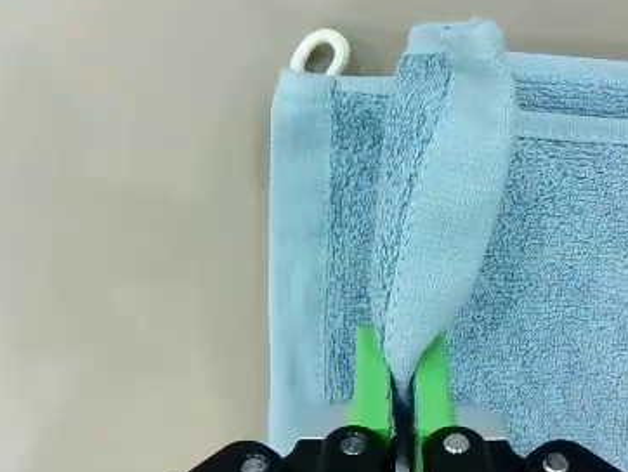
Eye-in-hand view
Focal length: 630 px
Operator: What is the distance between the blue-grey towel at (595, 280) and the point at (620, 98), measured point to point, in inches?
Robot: Estimated: 2.1 in.
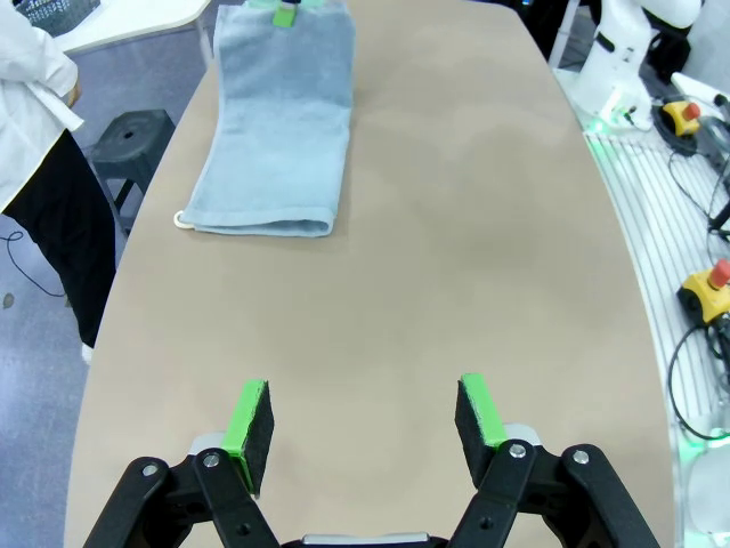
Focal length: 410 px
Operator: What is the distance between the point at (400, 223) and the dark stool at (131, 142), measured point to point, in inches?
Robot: Estimated: 47.2 in.
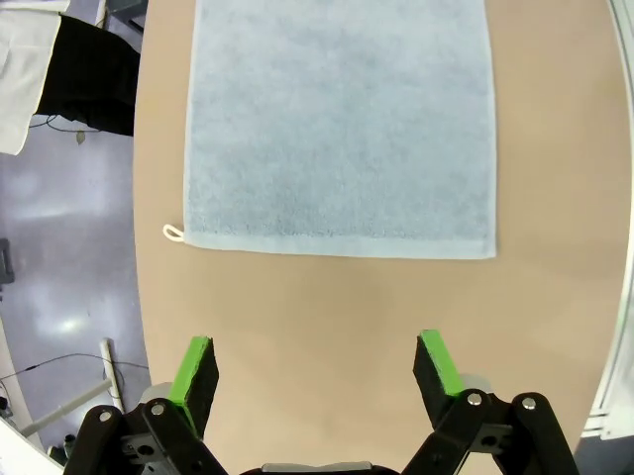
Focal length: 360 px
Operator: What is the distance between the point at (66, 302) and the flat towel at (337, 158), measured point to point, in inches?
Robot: Estimated: 85.2 in.
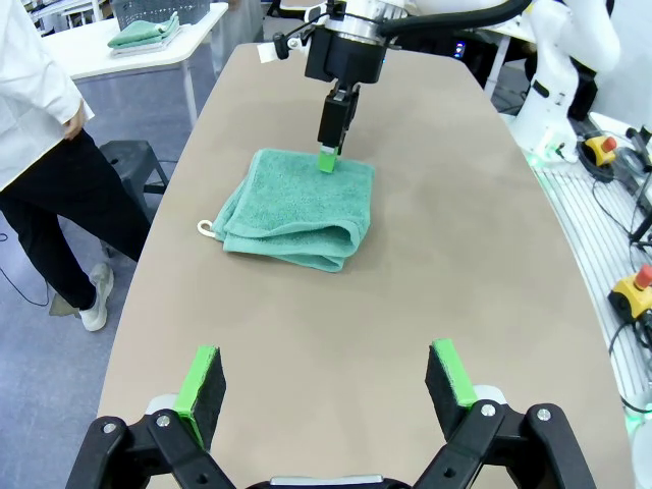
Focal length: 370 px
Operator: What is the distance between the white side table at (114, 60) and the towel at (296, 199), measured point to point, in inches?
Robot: Estimated: 31.5 in.
